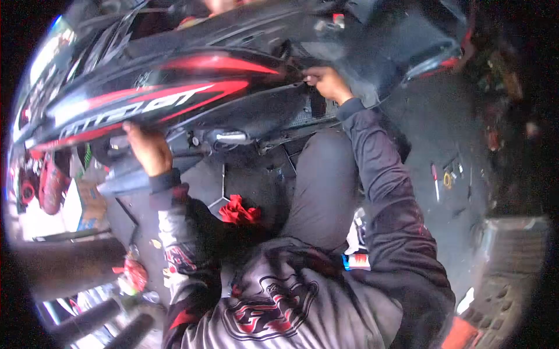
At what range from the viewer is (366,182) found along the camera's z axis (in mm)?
343

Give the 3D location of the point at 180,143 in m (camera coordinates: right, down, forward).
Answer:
(-0.321, -0.114, 0.490)

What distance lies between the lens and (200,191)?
0.750 m

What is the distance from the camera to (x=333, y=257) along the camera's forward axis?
42.5 centimetres

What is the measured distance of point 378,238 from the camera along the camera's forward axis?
0.253 m

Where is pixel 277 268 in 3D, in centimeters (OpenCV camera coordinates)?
(-1.0, 18.5, 34.4)

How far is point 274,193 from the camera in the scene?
2.593ft

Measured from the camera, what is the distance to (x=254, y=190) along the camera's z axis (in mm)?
781

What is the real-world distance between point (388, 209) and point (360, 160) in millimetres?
125

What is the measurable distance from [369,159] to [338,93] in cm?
17.3

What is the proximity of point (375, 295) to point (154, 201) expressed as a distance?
0.407 meters

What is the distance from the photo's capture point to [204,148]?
56.1 centimetres

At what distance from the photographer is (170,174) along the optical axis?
309 mm

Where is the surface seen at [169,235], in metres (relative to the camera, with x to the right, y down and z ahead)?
(-0.229, 0.113, 0.300)

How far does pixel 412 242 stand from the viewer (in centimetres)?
19.2
